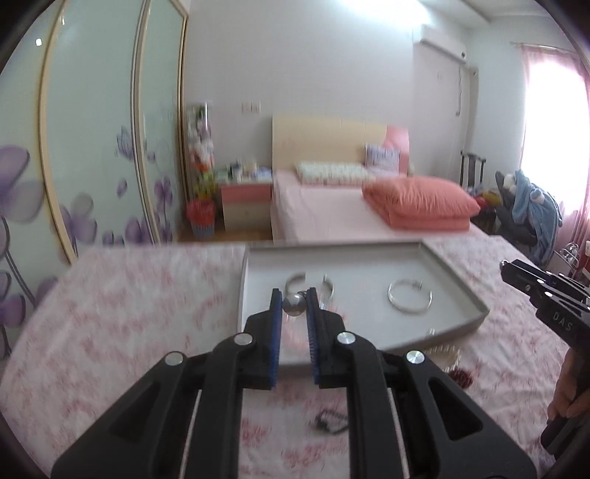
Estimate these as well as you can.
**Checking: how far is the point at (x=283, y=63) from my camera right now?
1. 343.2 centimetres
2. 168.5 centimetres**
2.

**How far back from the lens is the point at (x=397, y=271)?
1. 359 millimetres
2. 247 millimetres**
1.

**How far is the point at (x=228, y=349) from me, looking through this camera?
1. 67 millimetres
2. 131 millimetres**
1.

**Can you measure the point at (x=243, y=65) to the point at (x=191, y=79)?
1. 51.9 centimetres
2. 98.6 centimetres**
1.

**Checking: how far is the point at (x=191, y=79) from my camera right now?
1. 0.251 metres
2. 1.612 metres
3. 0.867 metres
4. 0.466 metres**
2.

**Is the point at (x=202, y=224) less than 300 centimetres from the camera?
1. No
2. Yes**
2.

